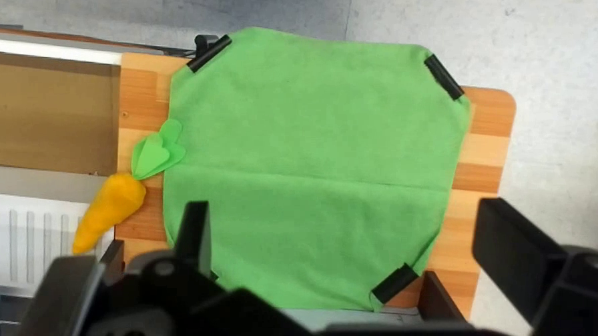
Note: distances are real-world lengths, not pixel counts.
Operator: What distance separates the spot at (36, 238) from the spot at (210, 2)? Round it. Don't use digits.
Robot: Twenty-five inches
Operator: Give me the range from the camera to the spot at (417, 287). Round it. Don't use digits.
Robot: Twenty-two inches
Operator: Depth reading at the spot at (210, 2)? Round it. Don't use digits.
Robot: Forty inches
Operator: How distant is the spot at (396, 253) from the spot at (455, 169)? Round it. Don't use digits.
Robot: Four inches
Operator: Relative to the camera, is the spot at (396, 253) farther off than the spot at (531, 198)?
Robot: No
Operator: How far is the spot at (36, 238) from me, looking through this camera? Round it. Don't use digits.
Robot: Twenty-one inches
